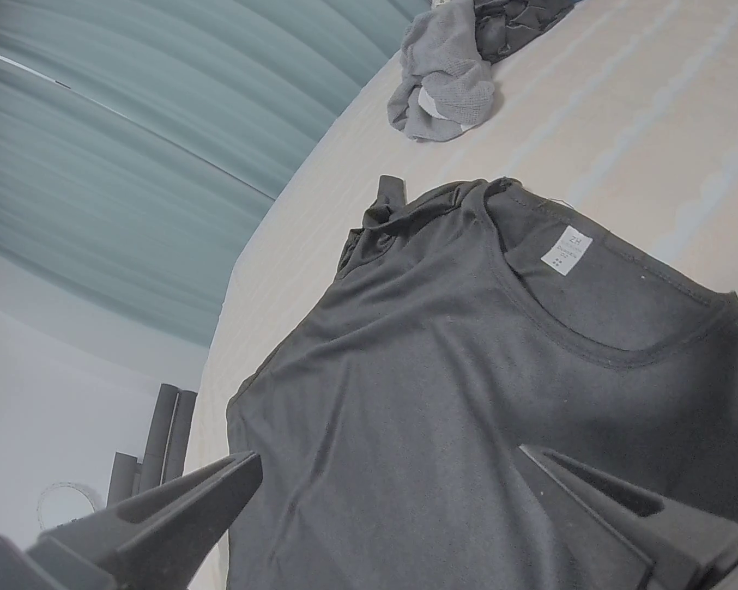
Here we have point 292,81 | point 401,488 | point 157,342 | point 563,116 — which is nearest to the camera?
point 401,488

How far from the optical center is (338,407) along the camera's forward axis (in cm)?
26.2

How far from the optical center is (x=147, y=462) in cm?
151.6

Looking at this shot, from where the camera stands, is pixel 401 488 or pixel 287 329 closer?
pixel 401 488

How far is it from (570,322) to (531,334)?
0.024 meters

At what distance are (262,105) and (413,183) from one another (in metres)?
1.347

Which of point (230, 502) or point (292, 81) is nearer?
point (230, 502)

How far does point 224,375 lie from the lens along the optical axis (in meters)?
0.683

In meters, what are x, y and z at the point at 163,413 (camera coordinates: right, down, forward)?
(-1.640, 0.904, 1.828)

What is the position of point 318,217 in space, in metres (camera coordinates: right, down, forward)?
(-0.108, -0.164, 0.587)

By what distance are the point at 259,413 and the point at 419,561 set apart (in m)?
0.333

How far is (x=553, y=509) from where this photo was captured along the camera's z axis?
58mm

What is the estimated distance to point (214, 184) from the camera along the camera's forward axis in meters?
1.466

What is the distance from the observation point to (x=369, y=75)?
1204mm

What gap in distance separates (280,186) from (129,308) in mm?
1717

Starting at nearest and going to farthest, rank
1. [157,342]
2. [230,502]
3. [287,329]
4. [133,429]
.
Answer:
[230,502]
[287,329]
[133,429]
[157,342]

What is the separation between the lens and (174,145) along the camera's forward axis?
1.263m

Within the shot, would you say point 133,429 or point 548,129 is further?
point 133,429

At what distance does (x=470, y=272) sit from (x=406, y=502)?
172 mm

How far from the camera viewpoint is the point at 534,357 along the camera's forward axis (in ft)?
0.480

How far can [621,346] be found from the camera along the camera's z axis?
4.37 inches

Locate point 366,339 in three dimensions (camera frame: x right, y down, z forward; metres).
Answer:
(-0.002, 0.043, 0.271)

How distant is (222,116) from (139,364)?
6.492 feet
